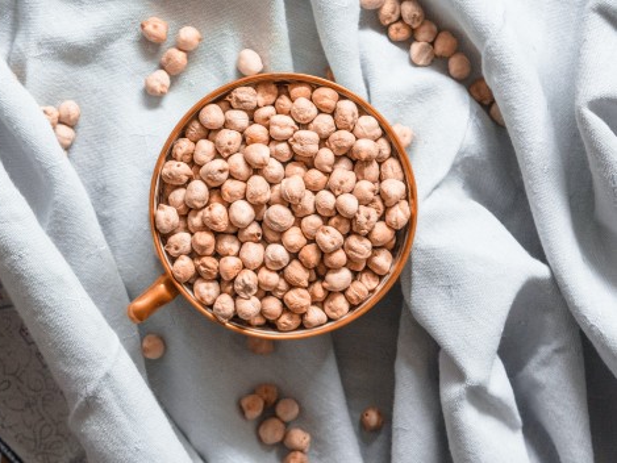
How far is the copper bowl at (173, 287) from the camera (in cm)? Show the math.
Endpoints: (149, 205), (417, 205)
Actual size: about 8.7 cm
Size in the image = 417 - 149 = 268 px
Focal length: about 1420 px
Depth = focal length * actual size / size in the image = 1420 * 8.7 / 268 = 46.1 cm
